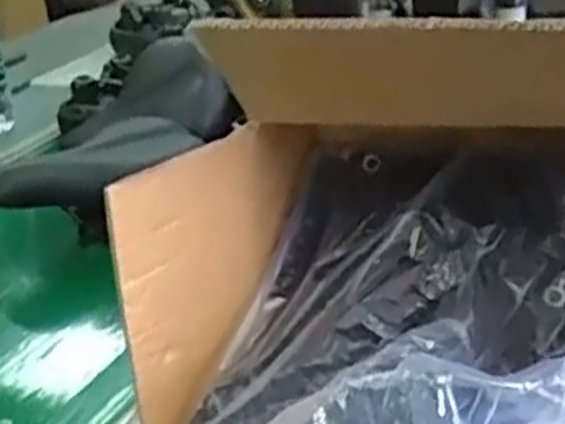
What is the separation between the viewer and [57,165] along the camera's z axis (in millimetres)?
967

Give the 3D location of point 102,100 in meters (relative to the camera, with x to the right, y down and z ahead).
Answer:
(-0.257, -0.159, 1.284)

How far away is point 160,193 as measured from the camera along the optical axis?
0.589m

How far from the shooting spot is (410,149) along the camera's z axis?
0.822m

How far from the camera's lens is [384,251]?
64.5 cm

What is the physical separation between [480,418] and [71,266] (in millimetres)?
870

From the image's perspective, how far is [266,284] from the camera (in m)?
0.701

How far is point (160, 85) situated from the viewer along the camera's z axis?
1281 mm

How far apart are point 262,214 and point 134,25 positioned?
1.052 m

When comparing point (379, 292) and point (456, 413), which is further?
point (379, 292)

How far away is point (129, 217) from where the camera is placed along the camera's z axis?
1.889 feet

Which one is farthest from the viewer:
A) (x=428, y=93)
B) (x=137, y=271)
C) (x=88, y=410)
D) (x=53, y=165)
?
(x=53, y=165)

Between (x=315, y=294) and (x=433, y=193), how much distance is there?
0.115 m

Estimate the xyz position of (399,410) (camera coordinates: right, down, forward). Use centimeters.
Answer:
(5.8, 9.9, 46.1)

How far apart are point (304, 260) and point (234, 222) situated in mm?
70

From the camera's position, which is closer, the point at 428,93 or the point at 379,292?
the point at 428,93

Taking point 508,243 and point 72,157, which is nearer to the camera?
point 508,243

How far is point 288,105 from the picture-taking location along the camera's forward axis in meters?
0.580

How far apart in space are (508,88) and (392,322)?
7.17 inches

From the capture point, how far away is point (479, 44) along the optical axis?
47.7 cm

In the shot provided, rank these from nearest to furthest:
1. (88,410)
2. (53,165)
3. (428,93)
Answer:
(428,93), (88,410), (53,165)

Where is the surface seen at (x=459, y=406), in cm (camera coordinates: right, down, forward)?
(9.1, 10.0, 47.5)

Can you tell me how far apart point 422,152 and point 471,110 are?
28.2 centimetres
